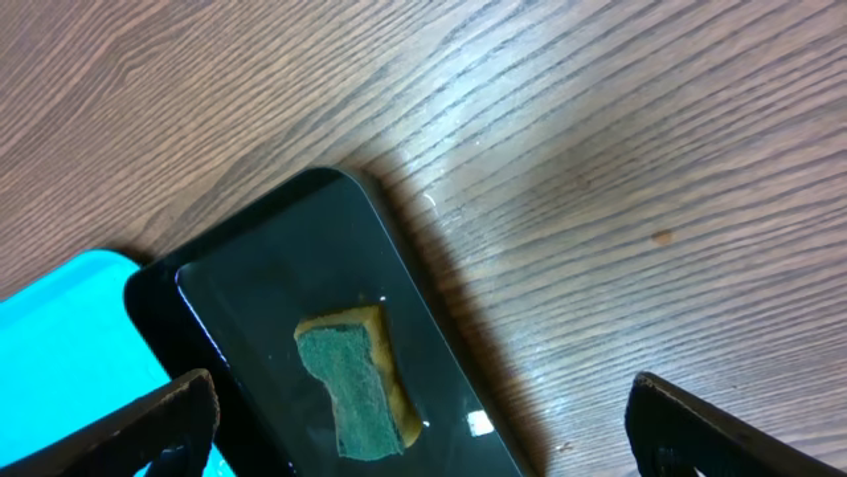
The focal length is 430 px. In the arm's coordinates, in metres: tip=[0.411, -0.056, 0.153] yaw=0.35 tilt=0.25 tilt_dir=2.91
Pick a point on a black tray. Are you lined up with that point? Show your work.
Black tray: at (307, 256)
Where the gripper would land: (480, 221)
Gap right in the image ≈ -0.105 m
Gap up in the image ≈ -0.029 m
Image right, in the arm's axes = (cos(yaw), sin(yaw)) = (cos(0.35), sin(0.35)) = (0.939, 0.343)
Image up, in the arm's axes = (-sin(yaw), cos(yaw)) = (-0.343, 0.939)
Move = gap right × image right + gap up × image up = -0.105 × (0.939, 0.343) + (-0.029) × (-0.343, 0.939) = (-0.089, -0.063) m
New position = tip + move = (0.411, -0.056) + (-0.089, -0.063) = (0.322, -0.119) m
Distance to move = √((-0.089)² + (-0.063)²) = 0.109 m
Lined up (within 0.02 m)? 0.109 ≥ 0.02, so no
